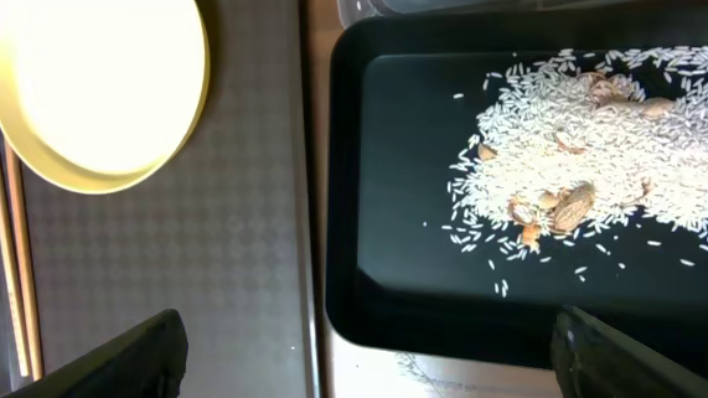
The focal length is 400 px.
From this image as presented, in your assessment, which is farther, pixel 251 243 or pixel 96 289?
pixel 96 289

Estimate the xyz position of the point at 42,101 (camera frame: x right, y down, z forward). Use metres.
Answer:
(-0.241, -0.076, 0.312)

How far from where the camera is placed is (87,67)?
304 millimetres

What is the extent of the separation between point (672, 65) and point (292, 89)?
0.738ft

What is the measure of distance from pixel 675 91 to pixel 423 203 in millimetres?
154

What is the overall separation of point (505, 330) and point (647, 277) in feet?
0.286

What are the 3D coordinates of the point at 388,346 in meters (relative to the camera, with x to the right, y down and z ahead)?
(0.020, 0.084, 0.229)

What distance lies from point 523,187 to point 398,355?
0.137 meters

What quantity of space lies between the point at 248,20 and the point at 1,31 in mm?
193

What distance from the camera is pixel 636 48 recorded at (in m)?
0.221

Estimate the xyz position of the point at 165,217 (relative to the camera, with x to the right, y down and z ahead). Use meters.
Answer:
(-0.141, 0.014, 0.302)

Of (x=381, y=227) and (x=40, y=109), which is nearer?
(x=381, y=227)

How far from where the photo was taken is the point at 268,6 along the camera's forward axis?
0.271 metres

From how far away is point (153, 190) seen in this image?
30.3 cm

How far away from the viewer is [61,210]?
1.061 ft

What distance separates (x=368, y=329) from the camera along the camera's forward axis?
0.250 metres

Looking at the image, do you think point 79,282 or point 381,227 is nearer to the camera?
point 381,227

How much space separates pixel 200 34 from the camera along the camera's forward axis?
273 millimetres

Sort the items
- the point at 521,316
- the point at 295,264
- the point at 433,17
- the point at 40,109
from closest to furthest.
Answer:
the point at 433,17 → the point at 521,316 → the point at 295,264 → the point at 40,109

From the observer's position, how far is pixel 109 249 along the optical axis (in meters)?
0.316

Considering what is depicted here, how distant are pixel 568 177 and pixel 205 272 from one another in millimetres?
253

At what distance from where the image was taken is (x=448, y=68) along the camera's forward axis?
0.810ft

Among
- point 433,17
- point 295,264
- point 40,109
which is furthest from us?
point 40,109
